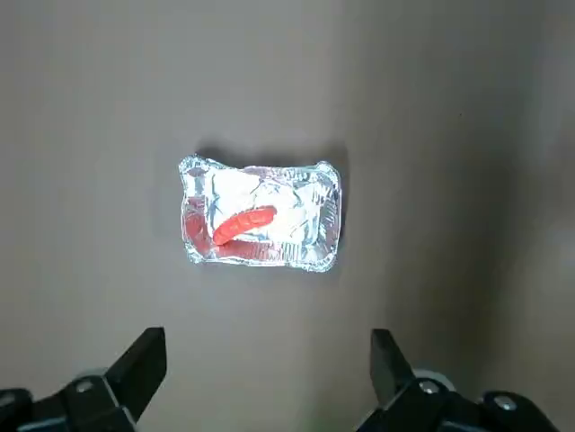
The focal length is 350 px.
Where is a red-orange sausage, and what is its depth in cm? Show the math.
Position in the image: (256, 218)
Edges: (213, 236), (275, 209)
Apparent span = sqrt((275 - 213)^2 + (236 - 209)^2) = 68 px
Actual span: about 10.2 cm
Distance from the camera = focal length * actual span / apparent span = 350 * 10.2 / 68 = 52.5 cm
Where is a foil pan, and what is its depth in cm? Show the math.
Position in the image: (300, 238)
Edges: (181, 209), (341, 217)
Apparent span = sqrt((341 - 181)^2 + (217 - 209)^2) = 160 px
Actual span: about 23.1 cm
Distance from the camera = focal length * actual span / apparent span = 350 * 23.1 / 160 = 50.5 cm
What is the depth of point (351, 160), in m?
0.511
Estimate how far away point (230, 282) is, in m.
0.558
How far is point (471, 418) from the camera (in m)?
0.091
